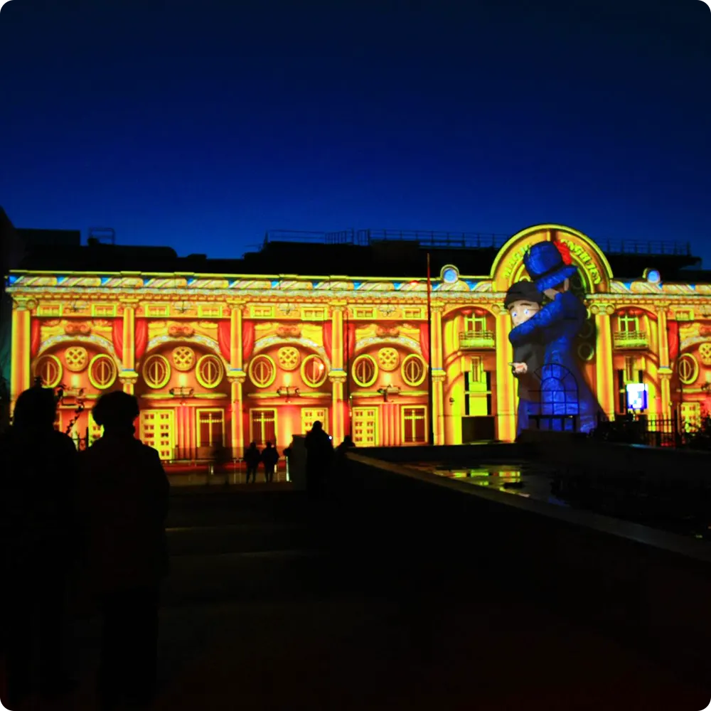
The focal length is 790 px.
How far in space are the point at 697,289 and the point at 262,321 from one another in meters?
24.5

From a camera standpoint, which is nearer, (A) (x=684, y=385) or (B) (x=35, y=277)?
(B) (x=35, y=277)

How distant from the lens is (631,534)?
5.54 m

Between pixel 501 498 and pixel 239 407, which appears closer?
pixel 501 498

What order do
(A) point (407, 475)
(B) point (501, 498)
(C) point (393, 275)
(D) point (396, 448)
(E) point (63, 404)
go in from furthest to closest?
(C) point (393, 275) > (E) point (63, 404) > (D) point (396, 448) > (A) point (407, 475) > (B) point (501, 498)

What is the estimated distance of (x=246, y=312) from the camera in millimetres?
39688

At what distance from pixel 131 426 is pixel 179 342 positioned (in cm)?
3514

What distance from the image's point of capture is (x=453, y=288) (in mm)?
41562

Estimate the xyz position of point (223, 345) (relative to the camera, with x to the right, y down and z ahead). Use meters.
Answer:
(-6.62, -0.48, 39.53)

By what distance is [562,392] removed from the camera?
40.8m

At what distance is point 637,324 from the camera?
44.1 metres

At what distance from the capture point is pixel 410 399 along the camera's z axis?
137 ft

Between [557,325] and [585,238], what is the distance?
5605 millimetres

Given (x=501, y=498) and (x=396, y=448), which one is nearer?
(x=501, y=498)

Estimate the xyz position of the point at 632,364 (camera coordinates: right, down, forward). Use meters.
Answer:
(15.41, 0.49, 43.78)

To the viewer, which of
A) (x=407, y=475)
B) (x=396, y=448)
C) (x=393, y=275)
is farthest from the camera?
(x=393, y=275)

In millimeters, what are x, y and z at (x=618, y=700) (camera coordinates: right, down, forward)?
(1582, 2078, 4738)

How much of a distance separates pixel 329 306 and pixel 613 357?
52.7 feet

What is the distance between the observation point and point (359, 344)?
41000 mm

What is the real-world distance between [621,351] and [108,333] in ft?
89.3

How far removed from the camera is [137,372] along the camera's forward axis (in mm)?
38375

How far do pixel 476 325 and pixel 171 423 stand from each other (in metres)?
16.9

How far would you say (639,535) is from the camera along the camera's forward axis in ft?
18.1
